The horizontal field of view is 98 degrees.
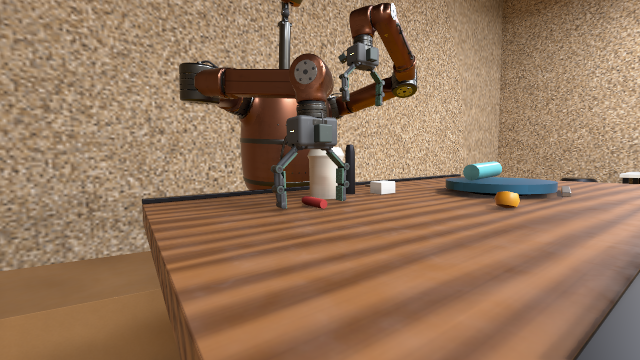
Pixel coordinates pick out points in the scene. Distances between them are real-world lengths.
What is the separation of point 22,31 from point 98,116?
682 mm

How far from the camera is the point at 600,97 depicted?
15.689ft

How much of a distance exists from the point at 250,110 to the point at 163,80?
1842 mm

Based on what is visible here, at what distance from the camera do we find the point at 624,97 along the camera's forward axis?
4.554m

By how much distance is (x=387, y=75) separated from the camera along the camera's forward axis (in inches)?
159.87

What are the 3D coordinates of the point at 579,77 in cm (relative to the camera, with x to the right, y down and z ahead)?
(462.3, -182.6, 498.7)

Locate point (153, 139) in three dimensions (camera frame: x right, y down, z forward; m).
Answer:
(-1.458, -0.355, 2.451)

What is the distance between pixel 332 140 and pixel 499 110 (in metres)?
6.868

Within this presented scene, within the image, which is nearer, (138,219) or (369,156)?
(138,219)

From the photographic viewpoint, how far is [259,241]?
0.350 meters

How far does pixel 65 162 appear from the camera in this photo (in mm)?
2132

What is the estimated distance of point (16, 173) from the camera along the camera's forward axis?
6.522ft

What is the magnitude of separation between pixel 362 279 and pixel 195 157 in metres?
2.721

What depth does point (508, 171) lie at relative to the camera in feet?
19.674

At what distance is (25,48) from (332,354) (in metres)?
2.961

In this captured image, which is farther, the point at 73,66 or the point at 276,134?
the point at 73,66

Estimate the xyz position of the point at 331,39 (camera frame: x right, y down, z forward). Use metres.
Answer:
(0.142, -1.740, 3.466)

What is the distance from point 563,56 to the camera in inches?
202.78

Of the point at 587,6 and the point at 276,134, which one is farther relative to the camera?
the point at 587,6

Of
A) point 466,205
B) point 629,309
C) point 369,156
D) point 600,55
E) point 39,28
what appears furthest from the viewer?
point 600,55

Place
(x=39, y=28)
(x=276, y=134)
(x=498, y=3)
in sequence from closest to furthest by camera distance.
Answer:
(x=276, y=134), (x=39, y=28), (x=498, y=3)

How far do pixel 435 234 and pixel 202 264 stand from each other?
28.5cm

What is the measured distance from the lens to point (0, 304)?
1.057 metres
